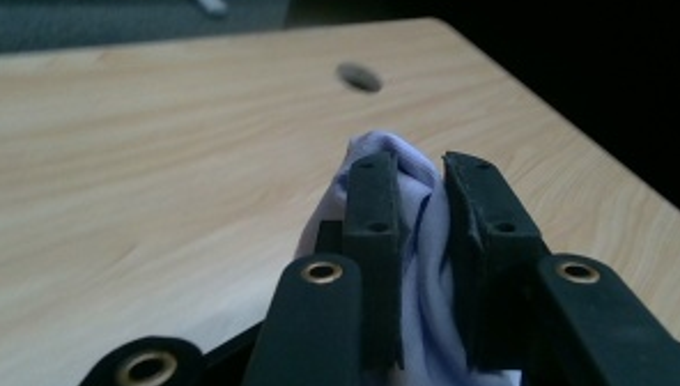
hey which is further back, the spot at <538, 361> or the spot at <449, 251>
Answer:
spot at <449, 251>
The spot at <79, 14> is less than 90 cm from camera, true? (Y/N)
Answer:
N
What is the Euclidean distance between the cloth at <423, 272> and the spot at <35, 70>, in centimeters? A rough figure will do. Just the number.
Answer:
35
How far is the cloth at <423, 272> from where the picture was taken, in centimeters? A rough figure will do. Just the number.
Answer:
9
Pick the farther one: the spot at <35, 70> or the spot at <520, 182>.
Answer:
spot at <520, 182>
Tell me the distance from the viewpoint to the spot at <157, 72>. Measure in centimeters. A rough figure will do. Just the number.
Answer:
39
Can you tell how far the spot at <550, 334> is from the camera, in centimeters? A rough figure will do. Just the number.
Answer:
6
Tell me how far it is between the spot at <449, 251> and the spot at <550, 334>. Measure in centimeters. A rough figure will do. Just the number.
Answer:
3
